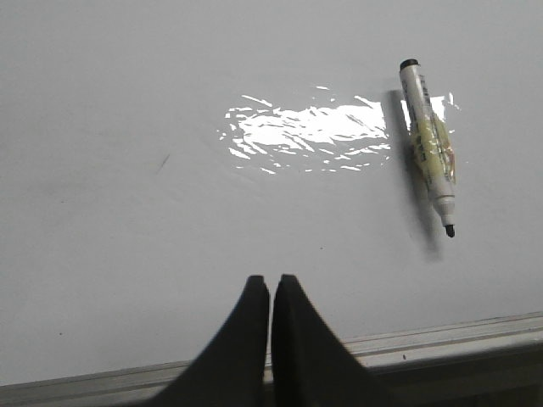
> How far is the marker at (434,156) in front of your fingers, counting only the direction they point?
16.4 centimetres.
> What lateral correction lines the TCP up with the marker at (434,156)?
10.9 centimetres right.
